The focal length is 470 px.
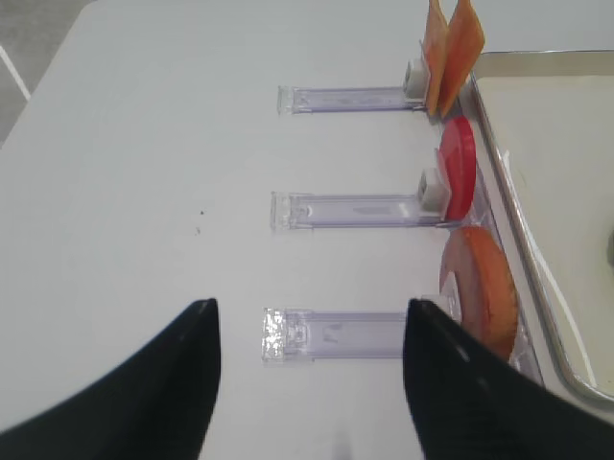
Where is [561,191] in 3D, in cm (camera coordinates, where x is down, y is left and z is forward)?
(-1.5, -22.1, 41.4)

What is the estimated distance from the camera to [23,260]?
389 mm

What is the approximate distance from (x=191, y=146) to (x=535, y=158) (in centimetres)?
32.8

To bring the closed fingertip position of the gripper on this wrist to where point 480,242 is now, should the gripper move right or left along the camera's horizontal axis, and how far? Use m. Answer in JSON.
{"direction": "right", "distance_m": 0.098}

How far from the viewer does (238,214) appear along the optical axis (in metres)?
0.411

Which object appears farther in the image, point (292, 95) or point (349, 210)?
point (292, 95)

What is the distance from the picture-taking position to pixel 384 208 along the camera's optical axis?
0.411 meters

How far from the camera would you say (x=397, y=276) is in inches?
14.52

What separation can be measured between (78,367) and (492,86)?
465 mm

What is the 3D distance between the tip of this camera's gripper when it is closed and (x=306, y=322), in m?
0.233

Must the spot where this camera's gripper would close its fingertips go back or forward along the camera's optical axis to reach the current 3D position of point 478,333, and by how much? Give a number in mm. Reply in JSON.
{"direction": "forward", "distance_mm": 141}

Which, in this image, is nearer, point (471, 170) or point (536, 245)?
point (471, 170)

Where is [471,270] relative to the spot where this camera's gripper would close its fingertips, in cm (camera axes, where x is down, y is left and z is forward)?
(0.8, -9.3, 15.0)

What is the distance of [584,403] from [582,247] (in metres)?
0.126

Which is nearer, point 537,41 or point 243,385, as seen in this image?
point 243,385

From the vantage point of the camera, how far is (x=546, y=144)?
1.472 feet

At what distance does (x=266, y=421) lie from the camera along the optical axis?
0.305 meters

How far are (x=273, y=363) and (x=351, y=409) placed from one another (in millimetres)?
61

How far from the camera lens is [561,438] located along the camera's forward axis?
0.062 metres

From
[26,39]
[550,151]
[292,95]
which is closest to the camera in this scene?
[550,151]

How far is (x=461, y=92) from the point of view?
0.495m

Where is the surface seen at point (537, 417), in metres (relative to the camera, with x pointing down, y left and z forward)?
(0.030, -0.033, 0.068)

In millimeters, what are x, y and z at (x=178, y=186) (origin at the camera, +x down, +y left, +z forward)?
(-21, 119, 433)

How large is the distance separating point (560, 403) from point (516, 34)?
1.885 feet

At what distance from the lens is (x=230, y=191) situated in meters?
0.428

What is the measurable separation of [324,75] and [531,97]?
0.716 feet

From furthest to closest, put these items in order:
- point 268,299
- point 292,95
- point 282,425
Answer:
point 292,95
point 268,299
point 282,425
